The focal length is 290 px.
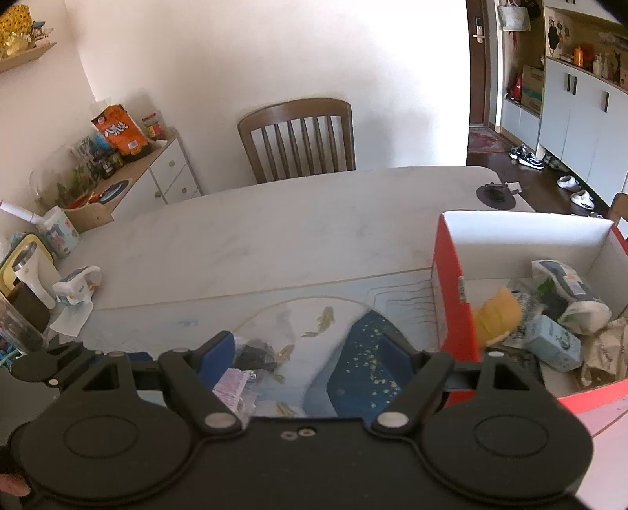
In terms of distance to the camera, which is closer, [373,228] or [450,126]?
[373,228]

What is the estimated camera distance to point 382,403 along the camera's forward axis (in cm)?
26.8

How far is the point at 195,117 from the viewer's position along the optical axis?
1.061 m

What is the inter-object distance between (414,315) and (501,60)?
3.000 meters

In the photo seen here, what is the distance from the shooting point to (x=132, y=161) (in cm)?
95.6

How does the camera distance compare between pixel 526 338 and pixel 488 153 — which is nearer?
pixel 526 338

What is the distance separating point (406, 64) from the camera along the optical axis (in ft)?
2.971

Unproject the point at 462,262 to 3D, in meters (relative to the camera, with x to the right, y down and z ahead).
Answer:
(0.192, -0.008, 0.327)

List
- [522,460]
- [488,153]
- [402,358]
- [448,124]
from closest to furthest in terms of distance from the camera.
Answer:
[522,460] → [402,358] → [448,124] → [488,153]

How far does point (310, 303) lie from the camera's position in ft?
1.232

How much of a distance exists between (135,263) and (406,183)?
1.829 ft

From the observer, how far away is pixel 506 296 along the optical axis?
0.837 feet

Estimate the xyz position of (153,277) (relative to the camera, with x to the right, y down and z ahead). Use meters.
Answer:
(-0.275, 0.017, 0.472)

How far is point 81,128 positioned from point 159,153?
43.1 centimetres

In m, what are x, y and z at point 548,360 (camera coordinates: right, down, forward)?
(0.264, 0.101, 0.227)

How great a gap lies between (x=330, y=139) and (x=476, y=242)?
952mm

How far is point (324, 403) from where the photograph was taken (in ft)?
0.920

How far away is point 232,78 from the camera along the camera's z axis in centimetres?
95.3

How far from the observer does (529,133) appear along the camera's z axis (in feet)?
6.004

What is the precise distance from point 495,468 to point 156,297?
48.8 cm

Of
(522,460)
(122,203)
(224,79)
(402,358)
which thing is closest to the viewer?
(522,460)

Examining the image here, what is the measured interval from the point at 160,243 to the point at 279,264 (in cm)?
28.3

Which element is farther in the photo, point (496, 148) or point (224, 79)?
point (496, 148)
